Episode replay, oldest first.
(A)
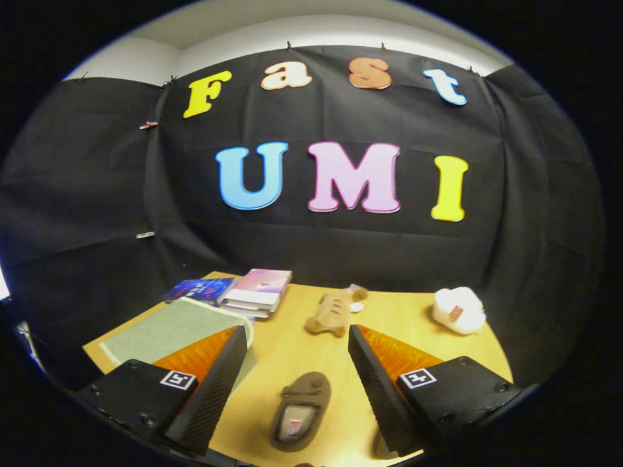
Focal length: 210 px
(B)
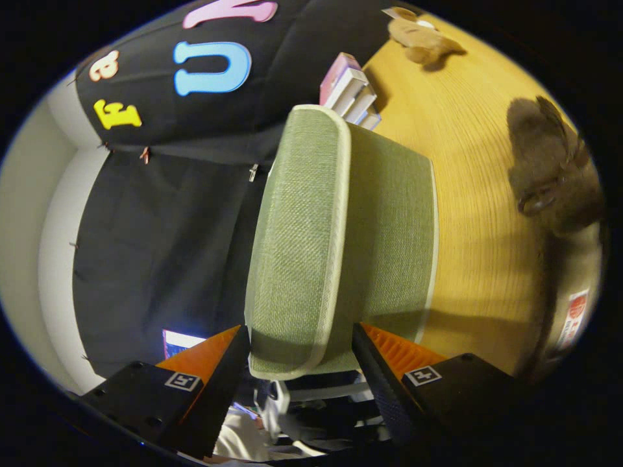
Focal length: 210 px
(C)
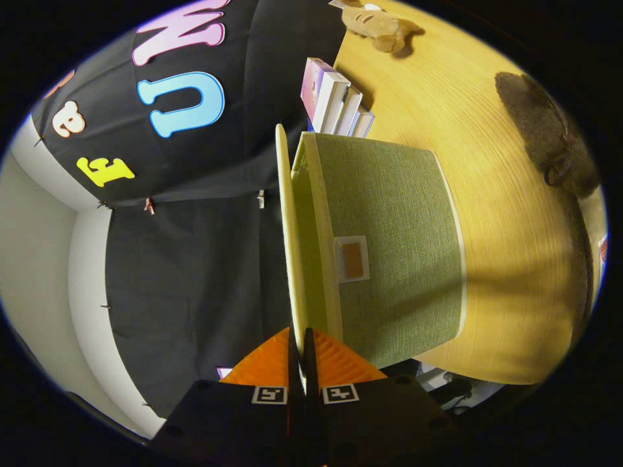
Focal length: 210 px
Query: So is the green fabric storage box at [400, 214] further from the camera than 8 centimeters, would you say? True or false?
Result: true
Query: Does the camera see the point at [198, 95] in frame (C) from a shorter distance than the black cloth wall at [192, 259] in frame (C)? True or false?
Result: true
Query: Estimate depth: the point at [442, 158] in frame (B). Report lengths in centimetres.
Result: 20.3 centimeters
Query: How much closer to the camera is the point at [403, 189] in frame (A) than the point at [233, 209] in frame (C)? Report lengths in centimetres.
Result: 31.5 centimeters
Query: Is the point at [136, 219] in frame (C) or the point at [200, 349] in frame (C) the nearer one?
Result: the point at [200, 349] in frame (C)
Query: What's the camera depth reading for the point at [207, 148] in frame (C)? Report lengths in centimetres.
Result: 78.8 centimeters
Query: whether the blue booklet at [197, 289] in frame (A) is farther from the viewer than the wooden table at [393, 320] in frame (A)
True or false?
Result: true
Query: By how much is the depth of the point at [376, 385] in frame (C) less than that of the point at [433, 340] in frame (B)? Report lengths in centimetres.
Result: 9.8 centimeters
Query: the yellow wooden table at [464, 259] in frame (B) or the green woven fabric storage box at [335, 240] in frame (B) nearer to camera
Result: the green woven fabric storage box
